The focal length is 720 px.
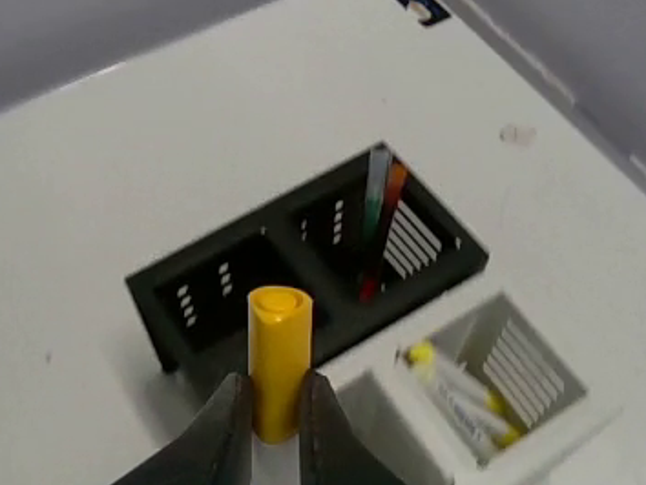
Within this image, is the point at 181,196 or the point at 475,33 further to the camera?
the point at 475,33

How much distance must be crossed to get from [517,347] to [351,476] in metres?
0.344

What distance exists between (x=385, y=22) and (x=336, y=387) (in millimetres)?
470

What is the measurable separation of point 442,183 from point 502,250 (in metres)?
0.081

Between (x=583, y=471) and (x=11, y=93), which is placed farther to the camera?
(x=11, y=93)

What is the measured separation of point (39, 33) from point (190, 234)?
26.3 cm

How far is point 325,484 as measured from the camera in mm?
86

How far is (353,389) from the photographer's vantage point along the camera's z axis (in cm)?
38.4

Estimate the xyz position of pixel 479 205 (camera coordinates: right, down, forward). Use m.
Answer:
(0.131, -0.031, 0.611)

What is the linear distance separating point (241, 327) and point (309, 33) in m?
0.345

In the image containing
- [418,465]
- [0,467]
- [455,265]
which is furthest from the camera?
[0,467]

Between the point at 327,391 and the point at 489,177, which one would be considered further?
the point at 489,177

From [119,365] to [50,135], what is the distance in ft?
0.796

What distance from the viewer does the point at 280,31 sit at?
0.726 meters

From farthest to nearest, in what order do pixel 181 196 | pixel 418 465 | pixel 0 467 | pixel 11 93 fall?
pixel 11 93, pixel 181 196, pixel 0 467, pixel 418 465

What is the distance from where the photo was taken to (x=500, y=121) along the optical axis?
665mm

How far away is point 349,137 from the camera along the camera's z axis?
0.650 meters

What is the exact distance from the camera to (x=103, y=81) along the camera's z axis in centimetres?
68.5

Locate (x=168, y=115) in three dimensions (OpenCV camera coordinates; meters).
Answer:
(-0.140, -0.114, 0.661)

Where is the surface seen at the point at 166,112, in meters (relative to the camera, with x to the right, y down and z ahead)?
(-0.143, -0.118, 0.663)

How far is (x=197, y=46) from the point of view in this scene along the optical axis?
0.714m

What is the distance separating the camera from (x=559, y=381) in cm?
39.2

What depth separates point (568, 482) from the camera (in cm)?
47.8
